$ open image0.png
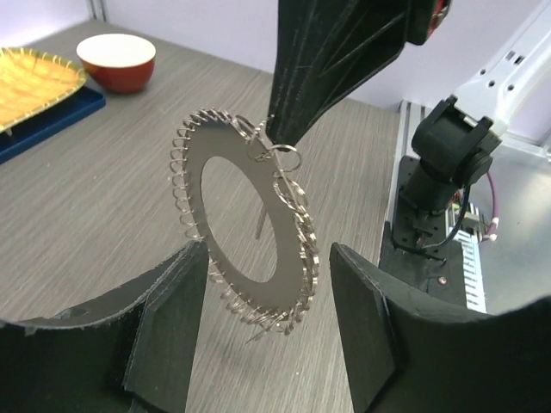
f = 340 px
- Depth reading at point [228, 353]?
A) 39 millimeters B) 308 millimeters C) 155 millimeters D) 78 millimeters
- B
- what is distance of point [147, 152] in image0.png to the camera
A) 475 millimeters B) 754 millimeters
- A
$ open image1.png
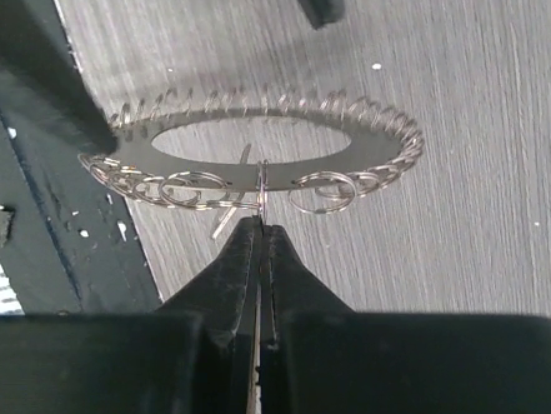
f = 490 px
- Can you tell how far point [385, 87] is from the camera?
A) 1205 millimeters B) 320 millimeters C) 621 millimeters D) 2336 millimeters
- B
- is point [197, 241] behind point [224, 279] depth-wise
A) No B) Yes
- B
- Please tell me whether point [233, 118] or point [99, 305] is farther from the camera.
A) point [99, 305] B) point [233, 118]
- A
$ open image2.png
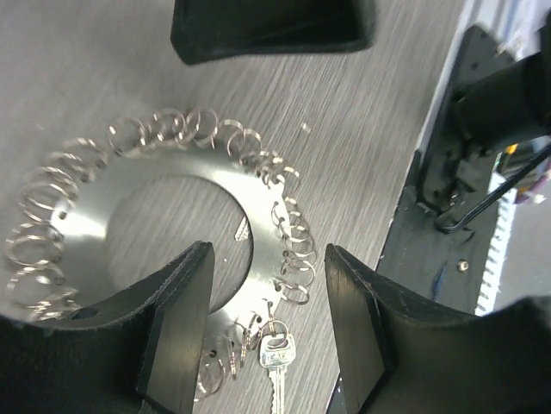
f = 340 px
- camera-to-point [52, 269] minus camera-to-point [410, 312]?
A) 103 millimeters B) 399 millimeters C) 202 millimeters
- A
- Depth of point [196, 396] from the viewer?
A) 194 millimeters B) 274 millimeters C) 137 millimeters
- A
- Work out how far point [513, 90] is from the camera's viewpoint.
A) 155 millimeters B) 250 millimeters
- B
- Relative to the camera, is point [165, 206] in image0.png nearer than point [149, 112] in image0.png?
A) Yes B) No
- A
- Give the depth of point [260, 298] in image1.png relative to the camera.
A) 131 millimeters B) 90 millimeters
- B
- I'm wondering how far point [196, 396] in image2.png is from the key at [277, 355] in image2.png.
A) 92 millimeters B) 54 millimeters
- B
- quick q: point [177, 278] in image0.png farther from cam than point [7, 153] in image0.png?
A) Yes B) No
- B
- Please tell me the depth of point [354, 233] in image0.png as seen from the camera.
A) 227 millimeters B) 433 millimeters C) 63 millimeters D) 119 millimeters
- B
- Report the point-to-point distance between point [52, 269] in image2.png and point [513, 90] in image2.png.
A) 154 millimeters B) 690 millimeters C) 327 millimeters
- C
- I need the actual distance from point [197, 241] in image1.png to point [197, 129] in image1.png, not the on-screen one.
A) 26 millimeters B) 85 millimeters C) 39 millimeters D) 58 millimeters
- B
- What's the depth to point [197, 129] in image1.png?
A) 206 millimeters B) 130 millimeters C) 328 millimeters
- C
